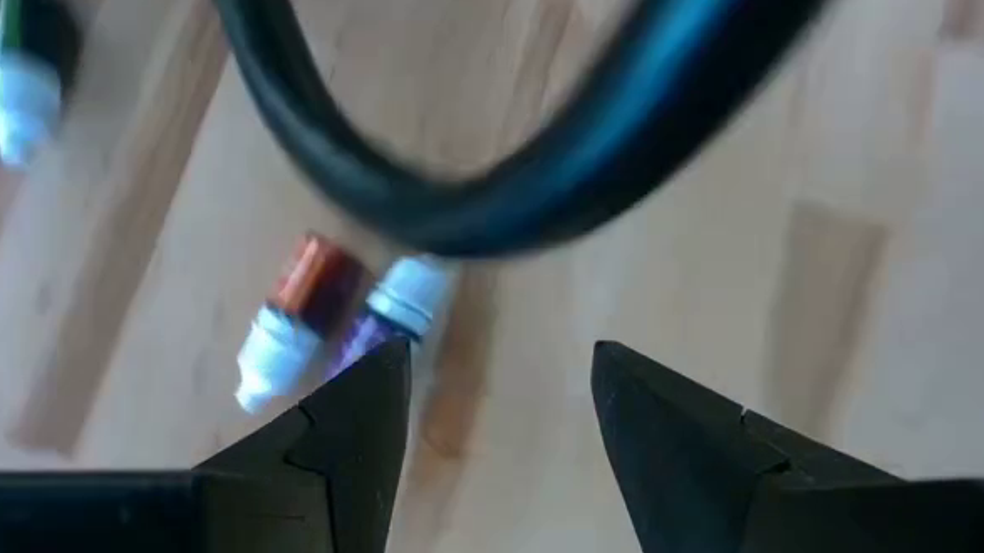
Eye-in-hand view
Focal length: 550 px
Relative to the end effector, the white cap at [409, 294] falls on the left.
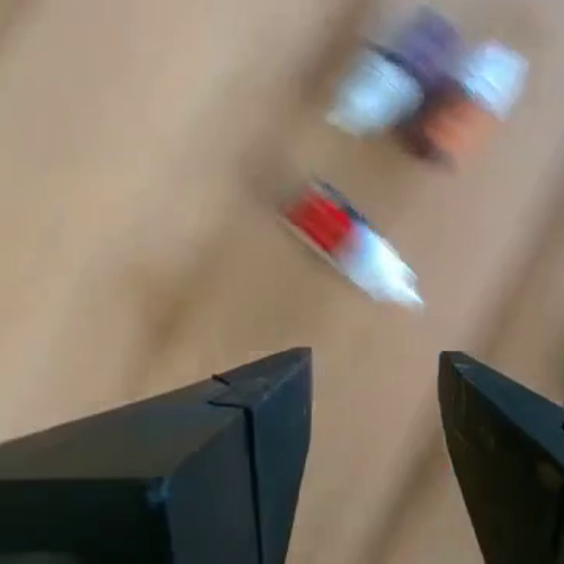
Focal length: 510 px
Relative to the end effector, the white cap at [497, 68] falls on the right.
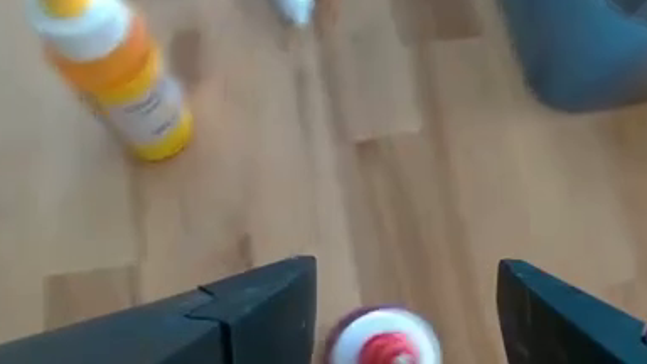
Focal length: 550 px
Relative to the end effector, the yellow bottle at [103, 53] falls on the left.
